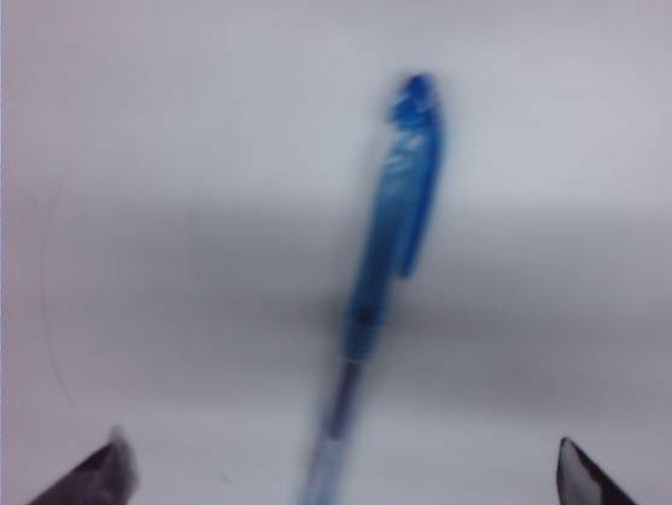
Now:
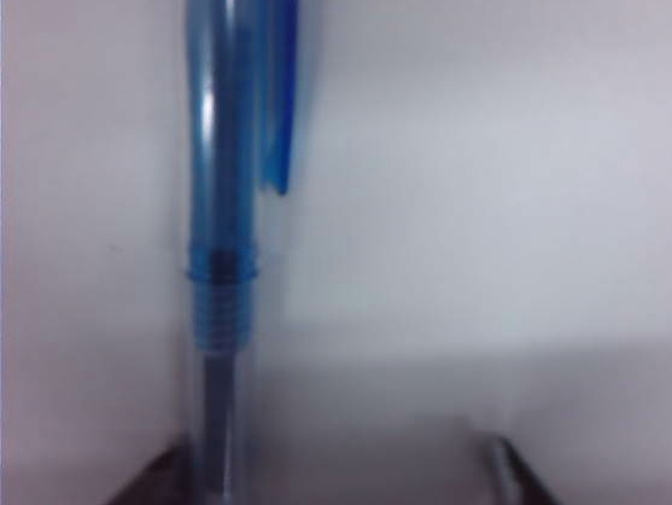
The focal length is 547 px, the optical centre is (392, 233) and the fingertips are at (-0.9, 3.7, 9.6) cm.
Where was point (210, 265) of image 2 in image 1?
[358, 313]
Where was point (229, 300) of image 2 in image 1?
[365, 333]
